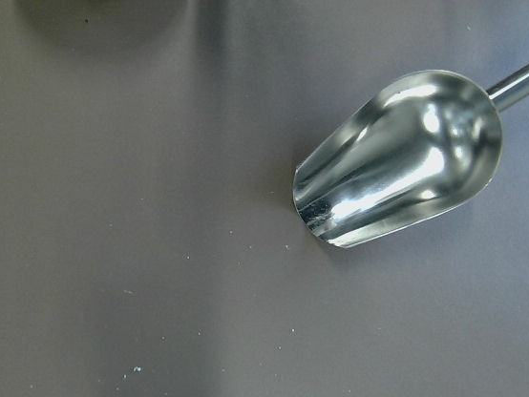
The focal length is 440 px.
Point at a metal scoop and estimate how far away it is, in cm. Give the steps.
Location: (398, 157)
Edge pixels: (398, 79), (475, 195)
Size in pixels = √((475 − 398)² + (195 − 79)²) = 139 px
True size ≈ 9.6 cm
Depth = focal length × true size ÷ size in pixels = 440 × 9.6 ÷ 139 = 30.4 cm
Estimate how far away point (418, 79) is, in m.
0.305
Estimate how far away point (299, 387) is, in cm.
32.8
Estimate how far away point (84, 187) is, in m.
0.334
